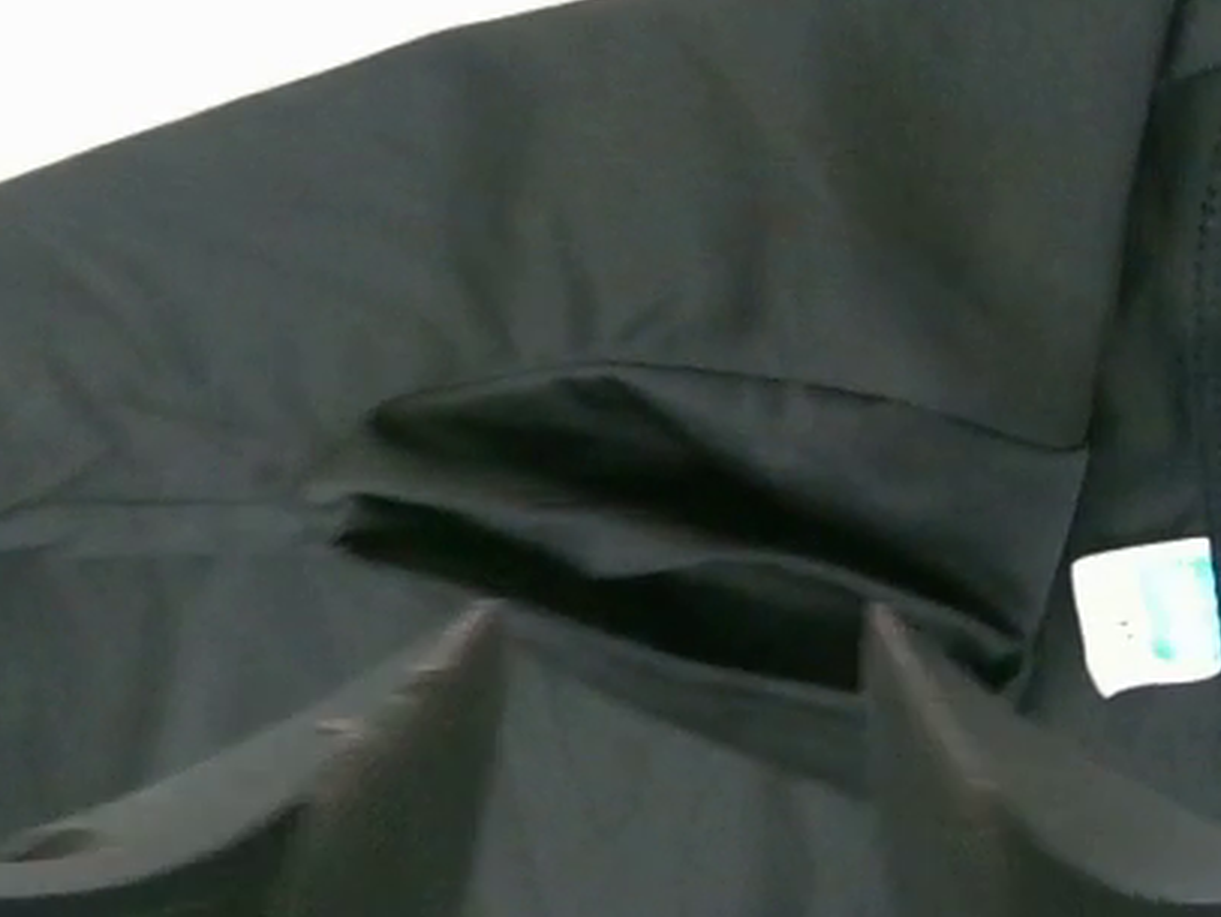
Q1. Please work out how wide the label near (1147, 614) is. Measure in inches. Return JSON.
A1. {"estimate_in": 1.0}

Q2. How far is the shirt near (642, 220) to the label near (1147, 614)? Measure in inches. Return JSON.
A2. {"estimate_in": 4.8}

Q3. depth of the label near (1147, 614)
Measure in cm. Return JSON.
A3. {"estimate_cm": 21.4}

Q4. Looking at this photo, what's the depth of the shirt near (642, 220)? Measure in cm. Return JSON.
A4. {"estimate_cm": 23.3}

